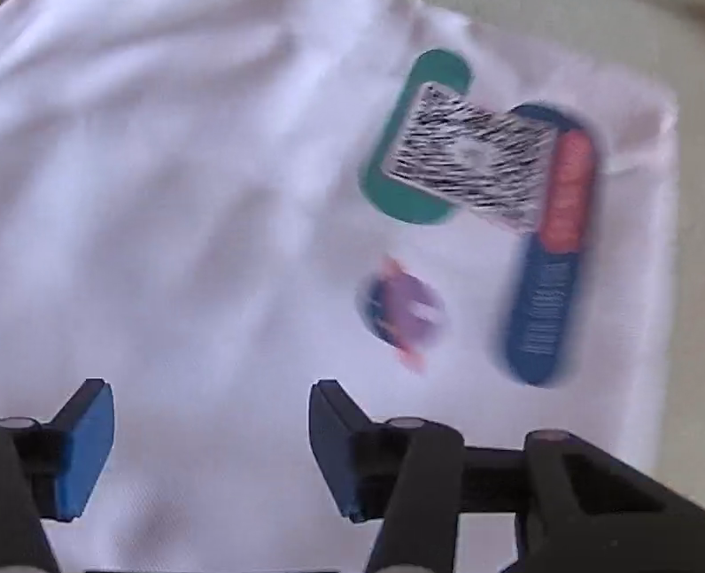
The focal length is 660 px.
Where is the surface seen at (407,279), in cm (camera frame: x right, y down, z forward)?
(2.2, -0.3, 25.8)

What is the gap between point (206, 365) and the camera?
227 millimetres

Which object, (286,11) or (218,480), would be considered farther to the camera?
(286,11)

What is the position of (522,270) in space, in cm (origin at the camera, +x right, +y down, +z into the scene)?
(7.1, -0.6, 26.8)

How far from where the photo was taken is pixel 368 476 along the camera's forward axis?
4.03 inches

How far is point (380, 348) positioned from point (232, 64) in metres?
0.17

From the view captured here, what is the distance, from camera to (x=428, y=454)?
0.305ft

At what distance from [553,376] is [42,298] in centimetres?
19.7

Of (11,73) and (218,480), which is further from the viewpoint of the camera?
(11,73)

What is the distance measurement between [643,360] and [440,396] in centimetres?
9.2

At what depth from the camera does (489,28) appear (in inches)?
14.27

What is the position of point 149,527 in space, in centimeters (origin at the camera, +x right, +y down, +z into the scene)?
(-6.3, 7.9, 19.6)

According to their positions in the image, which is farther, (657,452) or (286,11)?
(286,11)

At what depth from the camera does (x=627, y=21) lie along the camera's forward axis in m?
0.40

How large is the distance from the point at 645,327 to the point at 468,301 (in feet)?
0.27

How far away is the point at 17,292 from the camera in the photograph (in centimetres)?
23.1

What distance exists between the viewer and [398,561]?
0.07 metres

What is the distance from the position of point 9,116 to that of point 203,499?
20.4 centimetres

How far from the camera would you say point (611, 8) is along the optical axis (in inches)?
15.78

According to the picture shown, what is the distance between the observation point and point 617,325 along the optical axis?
261mm

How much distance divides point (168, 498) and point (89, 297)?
83 mm
